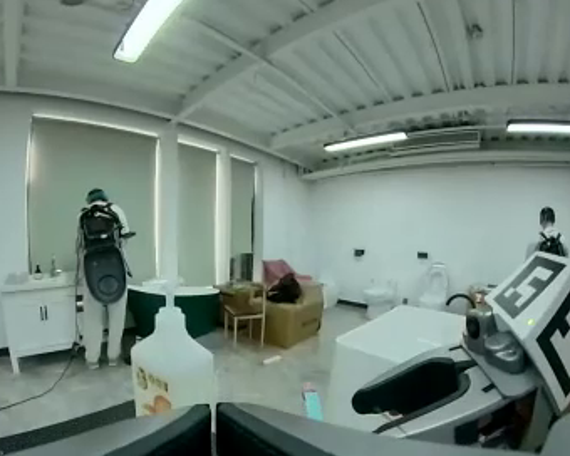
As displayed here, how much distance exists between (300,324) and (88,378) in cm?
226.2

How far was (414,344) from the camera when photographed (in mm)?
1417

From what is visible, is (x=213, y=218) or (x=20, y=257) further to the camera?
(x=213, y=218)

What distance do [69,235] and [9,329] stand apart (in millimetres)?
1204

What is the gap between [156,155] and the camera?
117.66 inches

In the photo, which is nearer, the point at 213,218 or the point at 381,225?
the point at 213,218

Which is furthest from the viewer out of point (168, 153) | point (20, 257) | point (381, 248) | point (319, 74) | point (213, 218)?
point (381, 248)

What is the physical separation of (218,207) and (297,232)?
6.520ft

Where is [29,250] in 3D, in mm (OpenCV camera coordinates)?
(-2461, 92, 1668)

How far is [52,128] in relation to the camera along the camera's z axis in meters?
1.949

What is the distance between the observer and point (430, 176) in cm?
436.4

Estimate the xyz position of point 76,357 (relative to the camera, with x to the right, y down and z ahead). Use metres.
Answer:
(-1.872, 1.154, 1.571)

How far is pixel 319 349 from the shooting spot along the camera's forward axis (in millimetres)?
2662

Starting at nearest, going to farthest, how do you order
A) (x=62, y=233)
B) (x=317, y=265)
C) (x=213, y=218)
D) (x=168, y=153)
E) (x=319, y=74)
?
1. (x=62, y=233)
2. (x=319, y=74)
3. (x=168, y=153)
4. (x=213, y=218)
5. (x=317, y=265)

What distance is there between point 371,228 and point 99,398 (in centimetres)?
480.3

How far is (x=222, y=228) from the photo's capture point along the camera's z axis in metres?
3.722

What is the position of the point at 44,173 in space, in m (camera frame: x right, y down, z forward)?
(-2.360, -0.716, 1.865)

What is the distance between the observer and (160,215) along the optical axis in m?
2.944

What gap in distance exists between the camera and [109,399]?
3.854ft

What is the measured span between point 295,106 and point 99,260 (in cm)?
296.5

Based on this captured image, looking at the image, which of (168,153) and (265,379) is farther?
(168,153)

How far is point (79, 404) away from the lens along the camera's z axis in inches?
40.30

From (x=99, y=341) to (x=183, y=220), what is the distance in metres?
1.982
